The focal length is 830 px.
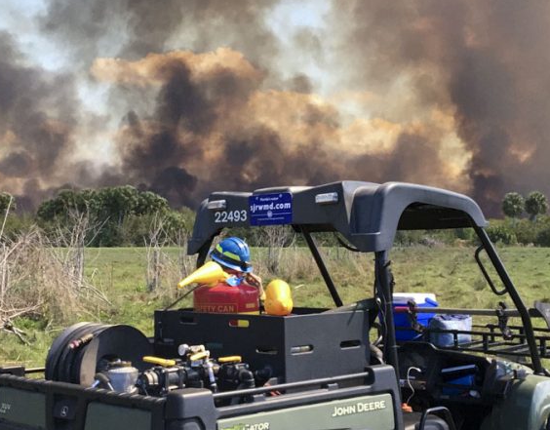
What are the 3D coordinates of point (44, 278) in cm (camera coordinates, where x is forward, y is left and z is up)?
(1559, 439, -121)

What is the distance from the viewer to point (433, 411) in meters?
5.07

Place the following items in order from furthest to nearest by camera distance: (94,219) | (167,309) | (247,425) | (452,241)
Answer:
(452,241)
(94,219)
(167,309)
(247,425)

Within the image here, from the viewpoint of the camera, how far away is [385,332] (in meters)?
4.61

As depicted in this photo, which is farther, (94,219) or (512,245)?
(512,245)

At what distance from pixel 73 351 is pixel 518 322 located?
445 inches

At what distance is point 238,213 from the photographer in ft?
17.0

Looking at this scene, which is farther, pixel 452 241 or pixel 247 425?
pixel 452 241

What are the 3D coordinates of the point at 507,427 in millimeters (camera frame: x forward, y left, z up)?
(5353, -1462, -1341)

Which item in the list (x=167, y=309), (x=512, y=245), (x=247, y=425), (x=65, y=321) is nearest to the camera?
(x=247, y=425)

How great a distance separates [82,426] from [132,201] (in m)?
57.2

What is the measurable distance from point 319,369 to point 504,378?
5.38 ft

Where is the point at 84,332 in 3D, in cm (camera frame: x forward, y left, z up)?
(476, 111, -68)

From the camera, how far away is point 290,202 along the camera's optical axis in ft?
16.0

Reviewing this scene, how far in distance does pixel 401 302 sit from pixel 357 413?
1.93 m

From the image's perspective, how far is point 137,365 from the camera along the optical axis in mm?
4920

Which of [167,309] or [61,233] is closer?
[167,309]

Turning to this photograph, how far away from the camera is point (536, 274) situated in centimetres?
3203

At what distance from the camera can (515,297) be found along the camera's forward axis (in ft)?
16.9

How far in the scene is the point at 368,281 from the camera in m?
24.6

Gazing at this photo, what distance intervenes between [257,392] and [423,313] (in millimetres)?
2413

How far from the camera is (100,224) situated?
18919mm

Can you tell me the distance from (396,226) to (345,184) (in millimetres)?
378
